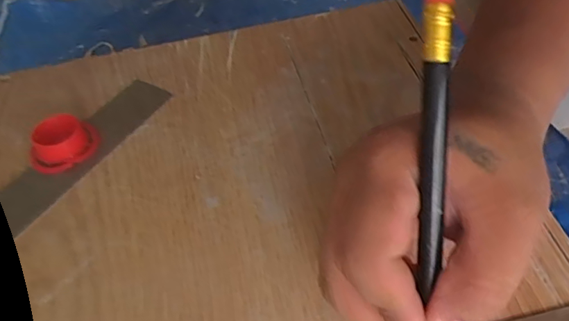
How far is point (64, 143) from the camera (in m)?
0.298
